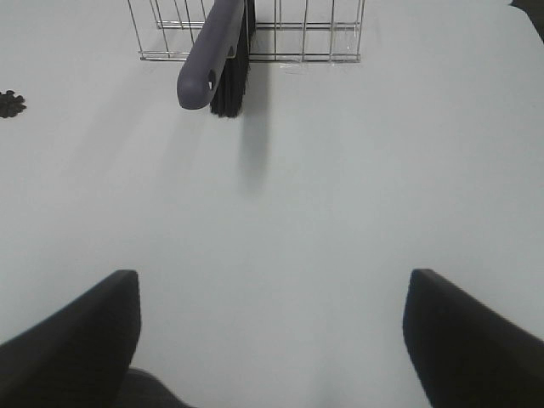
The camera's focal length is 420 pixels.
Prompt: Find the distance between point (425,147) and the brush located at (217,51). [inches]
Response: Somewhere around 9.8 inches.

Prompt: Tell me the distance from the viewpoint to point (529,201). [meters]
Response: The camera is 0.420 meters from point (529,201).

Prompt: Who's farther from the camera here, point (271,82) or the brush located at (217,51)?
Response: That's point (271,82).

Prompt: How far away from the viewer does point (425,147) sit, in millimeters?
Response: I'd estimate 470 millimeters.

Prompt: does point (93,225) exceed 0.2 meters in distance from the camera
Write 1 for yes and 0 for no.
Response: 1

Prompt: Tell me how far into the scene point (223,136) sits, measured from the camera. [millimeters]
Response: Approximately 492 millimeters.

